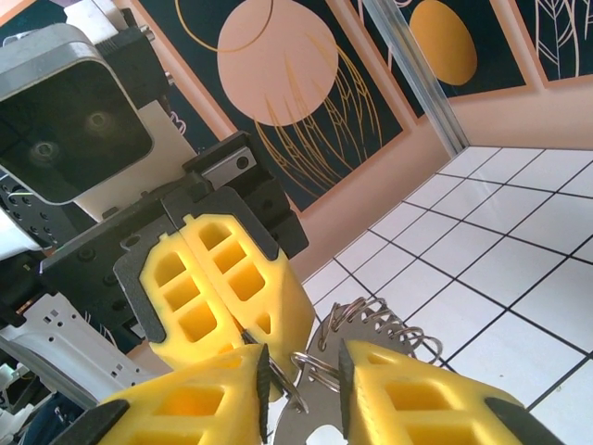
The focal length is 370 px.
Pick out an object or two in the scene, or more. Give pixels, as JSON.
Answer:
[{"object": "key blade", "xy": [310, 418]}]

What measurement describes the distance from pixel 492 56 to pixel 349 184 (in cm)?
36.5

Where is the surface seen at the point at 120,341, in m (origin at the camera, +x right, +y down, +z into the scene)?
(-0.386, 0.254, 0.801)

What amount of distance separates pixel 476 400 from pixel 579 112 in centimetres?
68.1

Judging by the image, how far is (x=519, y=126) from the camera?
0.688 metres

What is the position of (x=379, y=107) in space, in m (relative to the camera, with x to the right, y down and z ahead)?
(0.188, -0.269, 0.825)

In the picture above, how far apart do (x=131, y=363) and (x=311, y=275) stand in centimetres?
41.9

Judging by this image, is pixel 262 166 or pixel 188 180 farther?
pixel 262 166

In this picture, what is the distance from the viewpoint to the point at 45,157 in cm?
11.3

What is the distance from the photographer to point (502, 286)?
0.467 meters

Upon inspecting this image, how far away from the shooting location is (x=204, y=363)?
77 mm

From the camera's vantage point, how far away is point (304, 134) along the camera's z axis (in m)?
0.801

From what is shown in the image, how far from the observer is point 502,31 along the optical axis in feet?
1.915

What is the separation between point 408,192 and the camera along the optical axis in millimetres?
869

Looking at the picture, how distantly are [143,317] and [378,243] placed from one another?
66.8 centimetres

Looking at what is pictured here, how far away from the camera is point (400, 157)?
861 millimetres

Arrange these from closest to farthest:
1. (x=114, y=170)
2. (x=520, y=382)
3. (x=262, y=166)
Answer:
(x=114, y=170)
(x=262, y=166)
(x=520, y=382)

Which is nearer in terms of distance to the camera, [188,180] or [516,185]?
[188,180]
